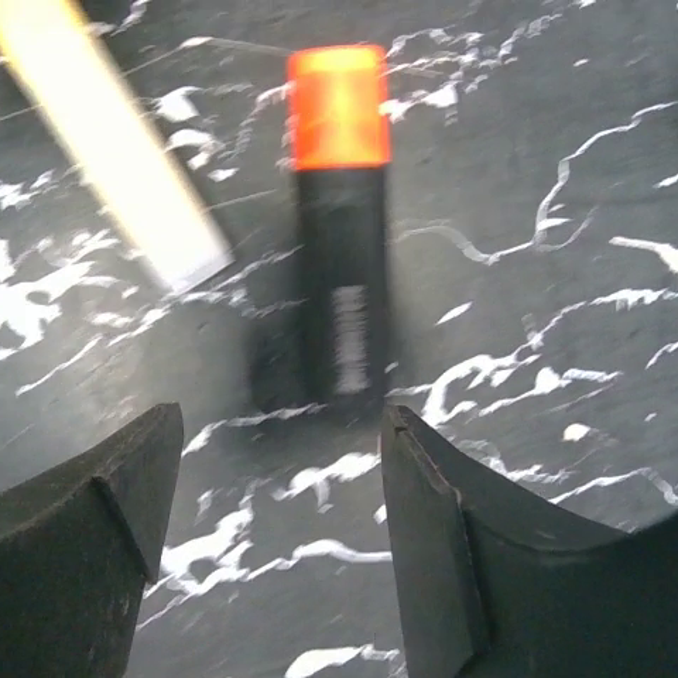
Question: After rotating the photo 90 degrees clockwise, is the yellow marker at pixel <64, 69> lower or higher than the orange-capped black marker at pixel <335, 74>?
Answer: Higher.

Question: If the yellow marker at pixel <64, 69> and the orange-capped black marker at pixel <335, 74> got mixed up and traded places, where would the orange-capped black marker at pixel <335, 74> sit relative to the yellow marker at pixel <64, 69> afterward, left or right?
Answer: Left.

